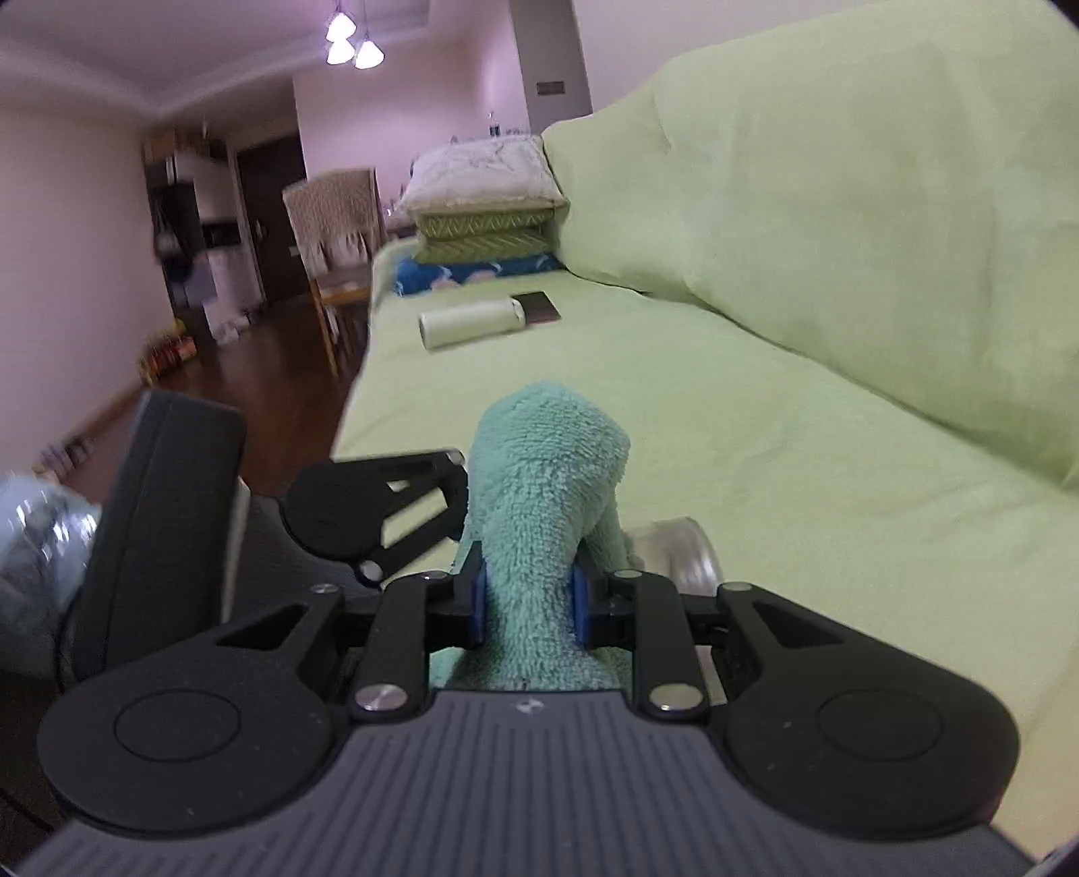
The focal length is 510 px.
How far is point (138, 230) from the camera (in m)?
3.369
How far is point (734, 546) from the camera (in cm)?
28.7
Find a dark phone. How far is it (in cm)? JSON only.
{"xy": [537, 305], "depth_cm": 96.5}
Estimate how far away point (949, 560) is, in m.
0.226
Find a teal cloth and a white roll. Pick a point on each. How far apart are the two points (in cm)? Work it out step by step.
Teal cloth: pixel (548, 458), depth ≈ 11.6 cm
White roll: pixel (455, 324), depth ≈ 82.9 cm
Gap in the image plane ≈ 22.3 cm
Depth gap = 82.9 - 11.6 = 71.3 cm
Distance = √(gap in the image plane² + depth gap²) = √(22.3² + 71.3²) = 74.7 cm
